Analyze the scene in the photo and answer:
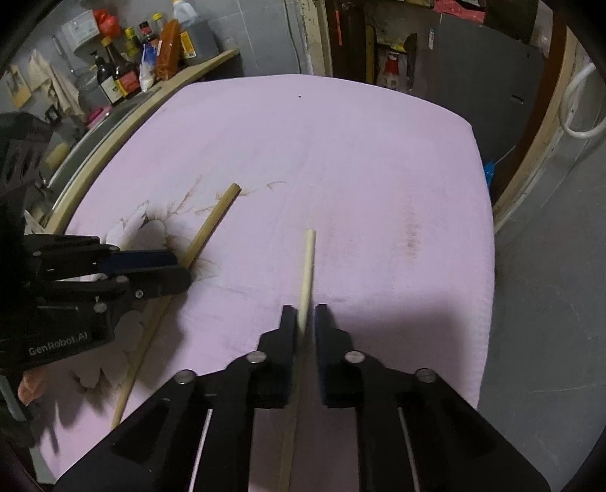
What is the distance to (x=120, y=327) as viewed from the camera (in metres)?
0.135

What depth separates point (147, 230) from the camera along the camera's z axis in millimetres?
168

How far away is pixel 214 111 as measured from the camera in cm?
23.6

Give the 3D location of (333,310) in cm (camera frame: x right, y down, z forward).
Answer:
(1.8, 3.1, 12.0)

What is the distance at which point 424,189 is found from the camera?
0.482 feet

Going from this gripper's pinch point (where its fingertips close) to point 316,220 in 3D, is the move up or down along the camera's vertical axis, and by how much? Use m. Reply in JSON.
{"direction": "up", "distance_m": 0.057}

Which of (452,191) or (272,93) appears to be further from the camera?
(272,93)

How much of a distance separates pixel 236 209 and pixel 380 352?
13.3cm

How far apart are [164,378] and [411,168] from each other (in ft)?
0.753

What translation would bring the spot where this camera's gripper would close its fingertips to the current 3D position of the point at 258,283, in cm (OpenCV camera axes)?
(-2.6, -1.8, 0.5)

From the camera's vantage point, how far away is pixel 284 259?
139 mm

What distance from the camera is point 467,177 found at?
0.151 m

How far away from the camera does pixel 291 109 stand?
0.679 ft

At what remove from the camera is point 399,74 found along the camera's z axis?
3.409 ft

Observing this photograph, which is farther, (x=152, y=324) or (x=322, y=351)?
(x=152, y=324)

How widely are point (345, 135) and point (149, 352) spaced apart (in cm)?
22.8

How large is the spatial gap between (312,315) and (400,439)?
8.3 centimetres

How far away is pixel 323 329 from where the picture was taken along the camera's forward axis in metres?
0.101

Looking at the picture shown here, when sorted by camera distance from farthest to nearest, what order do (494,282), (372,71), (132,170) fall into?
1. (372,71)
2. (132,170)
3. (494,282)

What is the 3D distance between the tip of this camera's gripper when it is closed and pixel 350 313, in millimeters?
28

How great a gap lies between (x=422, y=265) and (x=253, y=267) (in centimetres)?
10.2

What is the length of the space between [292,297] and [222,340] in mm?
48

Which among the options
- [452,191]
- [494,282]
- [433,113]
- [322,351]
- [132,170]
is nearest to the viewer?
[322,351]

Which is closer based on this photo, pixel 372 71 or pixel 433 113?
pixel 433 113

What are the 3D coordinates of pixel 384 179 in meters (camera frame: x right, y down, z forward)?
(0.061, -0.053, 0.155)

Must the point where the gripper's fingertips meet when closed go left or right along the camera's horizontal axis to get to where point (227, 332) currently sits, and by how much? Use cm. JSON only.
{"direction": "left", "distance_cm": 4.3}

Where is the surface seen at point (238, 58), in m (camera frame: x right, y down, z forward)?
(-0.187, -0.583, 0.499)
